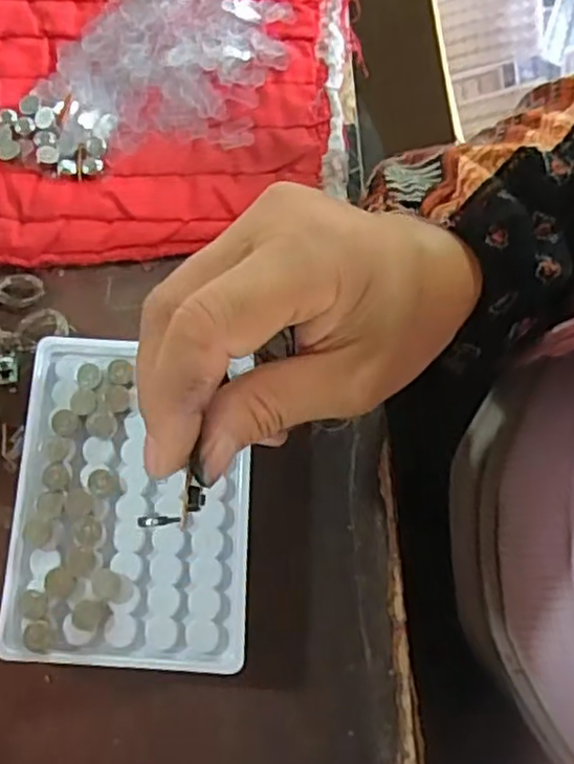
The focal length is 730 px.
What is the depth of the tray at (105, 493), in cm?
30.8
